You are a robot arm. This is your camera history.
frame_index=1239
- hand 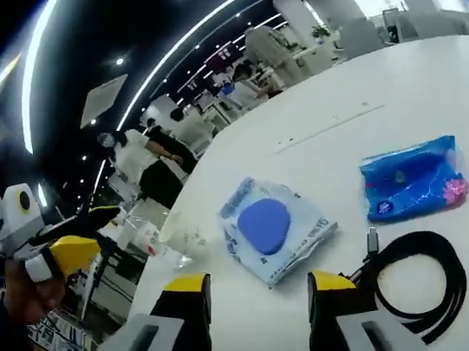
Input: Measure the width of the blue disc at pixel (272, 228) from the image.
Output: 0.072 m.
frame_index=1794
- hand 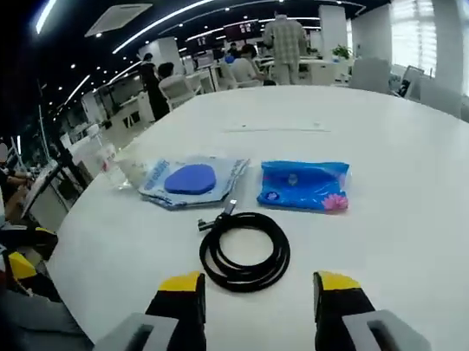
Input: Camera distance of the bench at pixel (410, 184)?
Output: 0.252 m.
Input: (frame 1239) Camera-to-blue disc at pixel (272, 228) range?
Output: 0.246 m.
